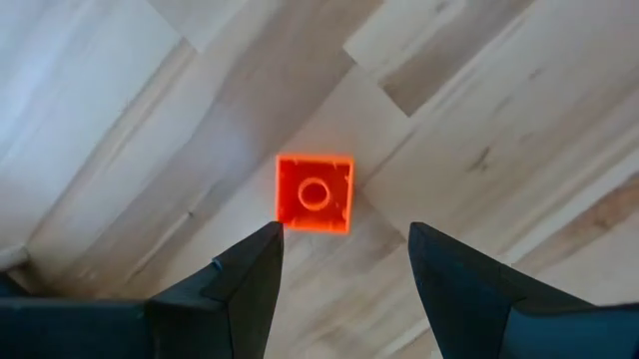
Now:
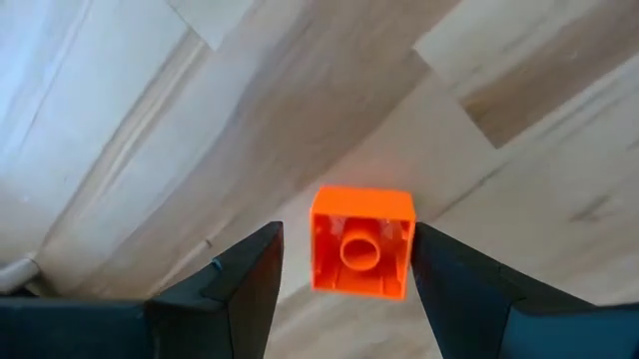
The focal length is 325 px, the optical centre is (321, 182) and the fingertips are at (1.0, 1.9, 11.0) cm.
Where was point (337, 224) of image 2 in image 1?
[296, 170]
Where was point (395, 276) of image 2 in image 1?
[341, 214]
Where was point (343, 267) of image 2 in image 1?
[301, 207]
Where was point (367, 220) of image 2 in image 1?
[320, 166]
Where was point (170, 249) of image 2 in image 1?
[154, 225]
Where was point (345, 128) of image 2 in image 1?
[297, 108]
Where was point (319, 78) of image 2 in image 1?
[276, 72]
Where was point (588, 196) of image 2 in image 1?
[476, 150]
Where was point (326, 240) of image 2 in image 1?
[288, 184]
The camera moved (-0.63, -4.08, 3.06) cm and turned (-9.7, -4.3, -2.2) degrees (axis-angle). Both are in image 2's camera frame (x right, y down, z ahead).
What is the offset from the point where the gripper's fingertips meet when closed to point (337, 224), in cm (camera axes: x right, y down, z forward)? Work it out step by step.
Match in image 1: (296, 170)
Lens distortion: small
Without the rotation = (296, 170) rotated by (9.7, 4.3, 2.2) degrees = (322, 114)
Shift in y = 114 - 224 = -110 px
Pixels from centre = 114 - 182 = -68 px
Depth = (focal length · move down - pixels from centre · move ahead) / shift = (325 · (-4.08) - (-68) · 3.06) / (-110) = (-1326 - (-208.08)) / (-110) = -1117.92 / (-110) = 10.2 cm
Right of the camera = (x - centre x) · depth / focal length = (337 - 321) · 10.2 / 325 = 0.5 cm
Down from the camera = (y - centre y) · depth / focal length = (224 - 182) · 10.2 / 325 = 1.3 cm
Offset = (right, down, depth) - fingertips = (0.5, 1.3, 10.2) - (1.0, 1.9, 11.0) = (-0.5, -0.6, -0.8) cm
Between the fingers? yes
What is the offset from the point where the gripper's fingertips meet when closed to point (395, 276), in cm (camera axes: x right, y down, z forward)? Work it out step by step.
Match in image 1: (341, 214)
Lens distortion: small
Without the rotation = (341, 214) rotated by (9.7, 4.3, 2.2) degrees = (365, 160)
Shift in y = 160 - 276 = -116 px
Pixels from centre = 160 - 182 = -22 px
Depth = (focal length · move down - pixels from centre · move ahead) / shift = (325 · (-4.08) - (-22) · 3.06) / (-116) = (-1326 - (-67.32)) / (-116) = -1258.68 / (-116) = 10.9 cm
Right of the camera = (x - centre x) · depth / focal length = (395 - 321) · 10.9 / 325 = 2.5 cm
Down from the camera = (y - centre y) · depth / focal length = (276 - 182) · 10.9 / 325 = 3.2 cm
Offset = (right, down, depth) - fingertips = (2.5, 3.2, 10.9) - (1.0, 1.9, 11.0) = (1.5, 1.3, -0.1) cm
Between the fingers? maybe
